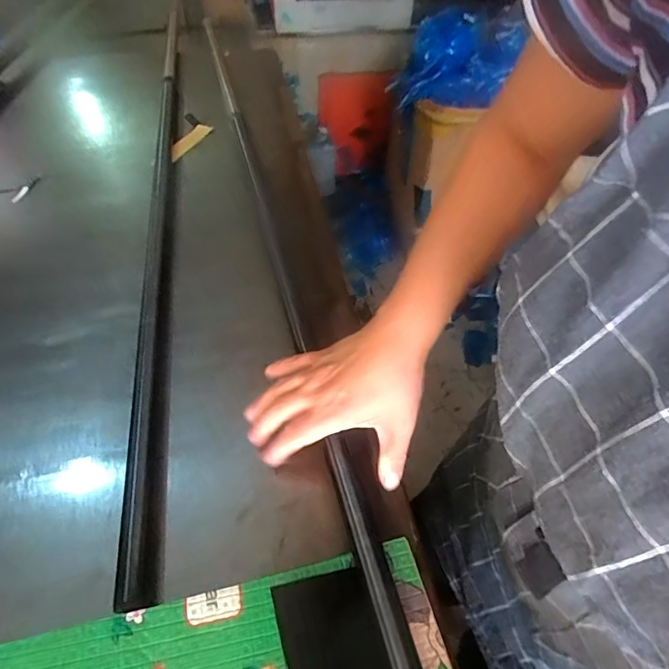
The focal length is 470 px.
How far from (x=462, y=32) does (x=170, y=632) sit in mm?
1475

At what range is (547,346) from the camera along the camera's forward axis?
210 mm

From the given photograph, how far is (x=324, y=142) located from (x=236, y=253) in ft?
3.818

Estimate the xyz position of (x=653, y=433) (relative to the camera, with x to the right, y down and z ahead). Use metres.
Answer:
(0.114, 0.035, 0.168)

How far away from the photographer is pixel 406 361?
1.188 ft

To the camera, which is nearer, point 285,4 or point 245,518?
point 245,518

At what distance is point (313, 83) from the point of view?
146.7cm

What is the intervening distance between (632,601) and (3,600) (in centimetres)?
40.1

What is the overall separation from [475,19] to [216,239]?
1140mm

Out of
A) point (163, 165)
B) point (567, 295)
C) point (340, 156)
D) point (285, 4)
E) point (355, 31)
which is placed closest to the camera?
point (567, 295)

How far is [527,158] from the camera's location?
33.6cm

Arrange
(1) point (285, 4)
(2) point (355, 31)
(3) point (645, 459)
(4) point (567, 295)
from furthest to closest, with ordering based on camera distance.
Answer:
(2) point (355, 31) > (1) point (285, 4) > (4) point (567, 295) > (3) point (645, 459)

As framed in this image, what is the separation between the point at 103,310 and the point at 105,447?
0.171 meters

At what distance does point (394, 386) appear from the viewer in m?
0.366

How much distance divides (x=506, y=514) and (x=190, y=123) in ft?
2.323

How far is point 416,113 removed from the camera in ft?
4.086

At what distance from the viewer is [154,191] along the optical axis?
607 millimetres

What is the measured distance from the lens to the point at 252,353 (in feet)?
1.640

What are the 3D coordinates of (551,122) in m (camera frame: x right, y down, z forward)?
(0.150, -0.146, 0.323)

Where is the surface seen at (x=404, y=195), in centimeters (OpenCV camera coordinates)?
(22.5, -44.8, 150.3)

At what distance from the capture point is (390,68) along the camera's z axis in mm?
1560

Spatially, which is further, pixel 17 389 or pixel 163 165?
pixel 163 165

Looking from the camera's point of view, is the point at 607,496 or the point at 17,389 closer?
the point at 607,496
